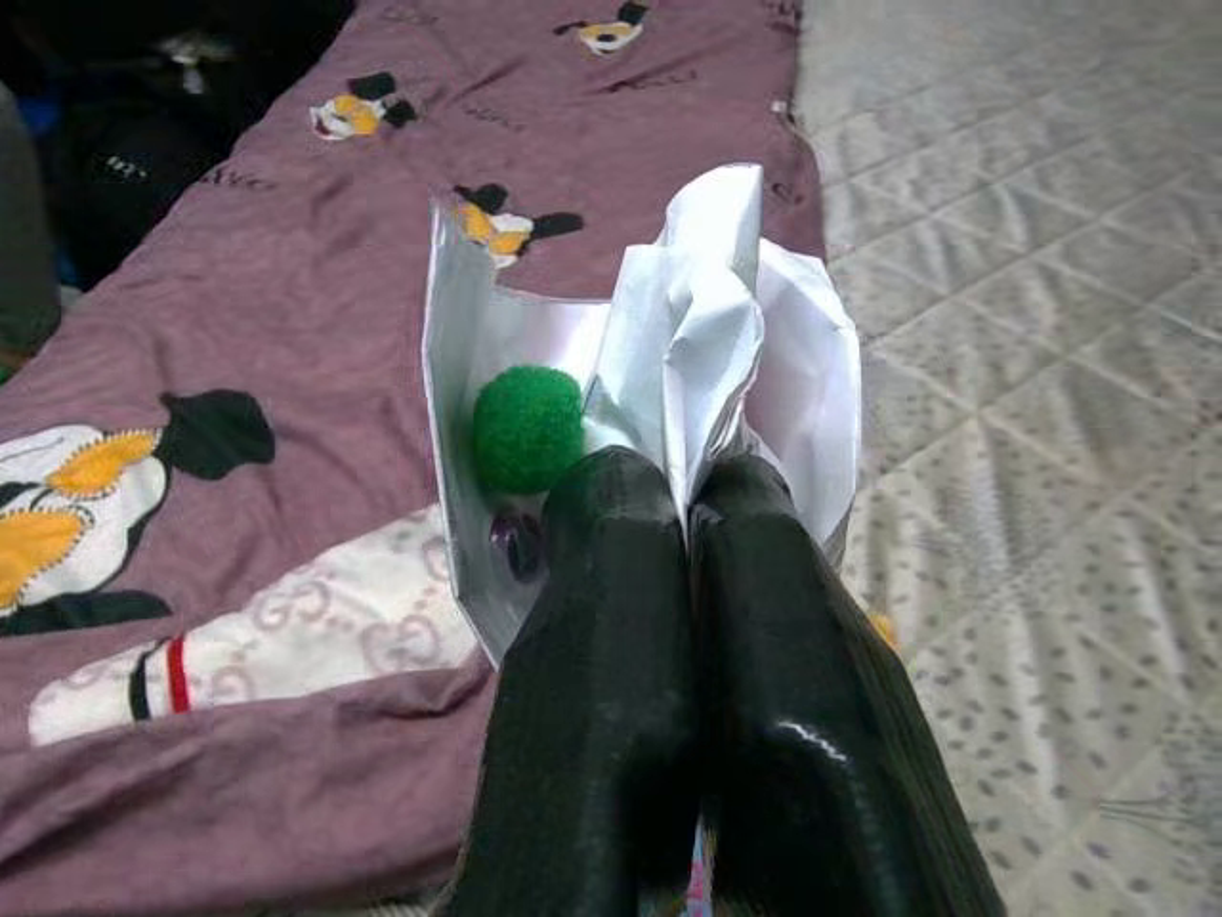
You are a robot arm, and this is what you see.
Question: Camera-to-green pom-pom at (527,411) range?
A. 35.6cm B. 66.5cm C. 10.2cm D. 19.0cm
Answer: C. 10.2cm

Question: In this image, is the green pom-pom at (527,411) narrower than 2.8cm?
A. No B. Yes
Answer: B. Yes

